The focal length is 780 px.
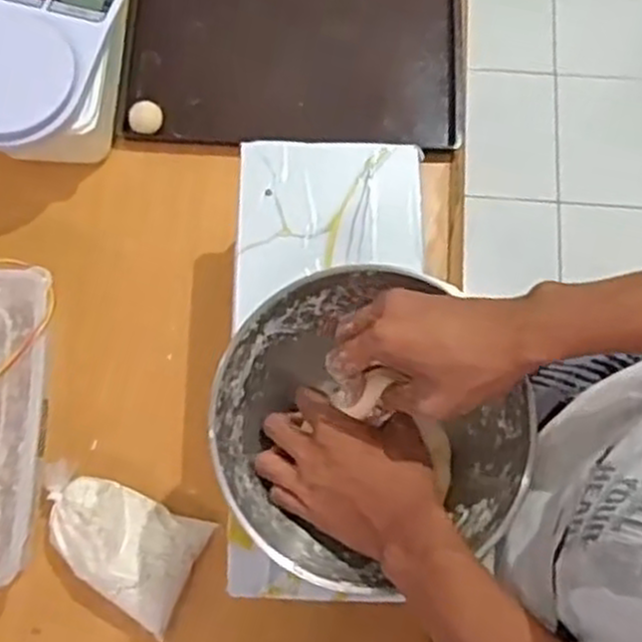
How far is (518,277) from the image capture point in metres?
1.613

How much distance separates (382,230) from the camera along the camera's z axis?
66.1cm

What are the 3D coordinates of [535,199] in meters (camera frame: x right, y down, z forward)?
(0.435, -0.248, 1.605)

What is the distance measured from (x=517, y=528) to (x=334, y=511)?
12.0cm

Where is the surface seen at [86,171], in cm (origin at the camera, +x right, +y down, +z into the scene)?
(-25.1, -15.9, 81.9)

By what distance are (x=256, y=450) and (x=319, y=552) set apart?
8.6 cm

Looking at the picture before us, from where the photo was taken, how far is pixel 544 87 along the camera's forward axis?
1696 mm

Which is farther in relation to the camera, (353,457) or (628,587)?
(353,457)

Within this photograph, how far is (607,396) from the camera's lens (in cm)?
55.9

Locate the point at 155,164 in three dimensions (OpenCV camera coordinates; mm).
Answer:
(-177, -167, 823)

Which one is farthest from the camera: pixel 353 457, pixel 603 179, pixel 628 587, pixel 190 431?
pixel 603 179

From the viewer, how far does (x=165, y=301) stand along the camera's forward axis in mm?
787

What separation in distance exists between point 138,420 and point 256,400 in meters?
0.201

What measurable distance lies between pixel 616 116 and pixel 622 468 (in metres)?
1.408

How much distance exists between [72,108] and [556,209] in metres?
1.139

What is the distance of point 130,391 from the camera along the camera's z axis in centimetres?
76.2

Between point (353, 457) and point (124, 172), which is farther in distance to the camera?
point (124, 172)

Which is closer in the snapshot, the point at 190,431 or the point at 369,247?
the point at 369,247

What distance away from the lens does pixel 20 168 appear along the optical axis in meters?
0.812

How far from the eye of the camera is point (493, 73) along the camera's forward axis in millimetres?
1684

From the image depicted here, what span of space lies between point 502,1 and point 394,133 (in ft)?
3.662

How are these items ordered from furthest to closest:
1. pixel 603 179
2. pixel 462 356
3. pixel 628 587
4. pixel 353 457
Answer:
pixel 603 179 → pixel 353 457 → pixel 462 356 → pixel 628 587

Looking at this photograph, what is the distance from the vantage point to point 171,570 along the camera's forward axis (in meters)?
0.688
